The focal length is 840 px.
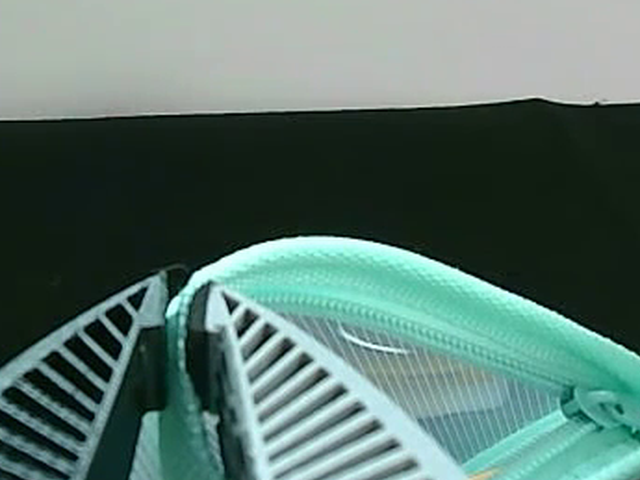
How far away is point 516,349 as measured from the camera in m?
0.186

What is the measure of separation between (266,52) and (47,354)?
51.3 centimetres

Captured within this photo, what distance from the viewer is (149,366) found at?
0.428 feet

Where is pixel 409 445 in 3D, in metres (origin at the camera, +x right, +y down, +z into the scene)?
(0.010, 0.023, 0.098)

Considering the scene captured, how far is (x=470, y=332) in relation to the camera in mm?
183

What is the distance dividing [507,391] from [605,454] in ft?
0.077

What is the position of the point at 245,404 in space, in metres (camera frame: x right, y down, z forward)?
(-0.009, 0.021, 0.107)

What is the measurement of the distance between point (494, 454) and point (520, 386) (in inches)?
0.62

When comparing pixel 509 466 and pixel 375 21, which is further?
pixel 375 21

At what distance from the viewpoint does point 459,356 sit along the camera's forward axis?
0.186 meters

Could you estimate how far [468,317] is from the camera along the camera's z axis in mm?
182

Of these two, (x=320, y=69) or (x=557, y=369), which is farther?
(x=320, y=69)

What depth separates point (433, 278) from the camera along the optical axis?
178mm

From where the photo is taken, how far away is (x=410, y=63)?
0.627m

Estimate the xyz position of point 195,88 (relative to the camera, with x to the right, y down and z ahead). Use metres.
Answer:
(-0.091, -0.112, 0.606)

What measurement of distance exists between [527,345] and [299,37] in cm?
45.5

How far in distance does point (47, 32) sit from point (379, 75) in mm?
243

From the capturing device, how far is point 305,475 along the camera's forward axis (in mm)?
94

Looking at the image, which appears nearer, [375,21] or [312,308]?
[312,308]

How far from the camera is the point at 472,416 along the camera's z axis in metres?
0.191

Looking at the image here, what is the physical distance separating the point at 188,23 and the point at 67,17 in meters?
0.084
